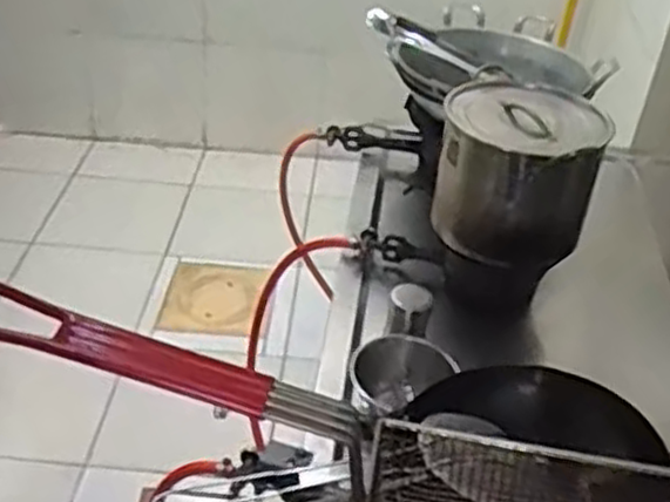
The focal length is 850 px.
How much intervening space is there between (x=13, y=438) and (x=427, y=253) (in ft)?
3.310

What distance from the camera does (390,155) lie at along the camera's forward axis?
1.657 m

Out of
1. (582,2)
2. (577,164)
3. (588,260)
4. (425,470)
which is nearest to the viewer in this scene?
(425,470)

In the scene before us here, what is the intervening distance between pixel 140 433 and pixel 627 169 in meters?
1.143

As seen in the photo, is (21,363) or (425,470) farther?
(21,363)

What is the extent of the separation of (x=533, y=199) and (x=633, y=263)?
486 mm

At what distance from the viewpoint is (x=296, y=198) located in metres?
2.516

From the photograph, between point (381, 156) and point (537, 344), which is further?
point (381, 156)

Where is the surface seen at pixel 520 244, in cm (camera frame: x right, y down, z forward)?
(27.7, -1.0, 126.8)

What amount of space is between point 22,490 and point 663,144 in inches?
57.54

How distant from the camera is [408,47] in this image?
1.581 meters

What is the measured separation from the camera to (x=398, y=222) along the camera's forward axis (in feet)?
4.646

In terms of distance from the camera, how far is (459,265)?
1375mm

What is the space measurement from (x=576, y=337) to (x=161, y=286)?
125.3 cm

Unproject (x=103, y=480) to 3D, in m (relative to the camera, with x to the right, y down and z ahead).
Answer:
(-0.482, 0.478, 1.762)

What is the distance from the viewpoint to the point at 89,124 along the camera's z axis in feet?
8.361

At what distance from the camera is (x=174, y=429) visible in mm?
1799

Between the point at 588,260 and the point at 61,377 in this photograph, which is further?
the point at 61,377

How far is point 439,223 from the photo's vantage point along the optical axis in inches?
52.30

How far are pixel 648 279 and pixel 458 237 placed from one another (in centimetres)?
44.9

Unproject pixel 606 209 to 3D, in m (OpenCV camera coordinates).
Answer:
(0.526, -0.081, 1.651)

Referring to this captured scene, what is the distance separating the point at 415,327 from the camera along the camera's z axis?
1.230 meters

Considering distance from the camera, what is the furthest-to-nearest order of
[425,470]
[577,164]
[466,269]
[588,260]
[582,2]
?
[582,2] → [588,260] → [466,269] → [577,164] → [425,470]
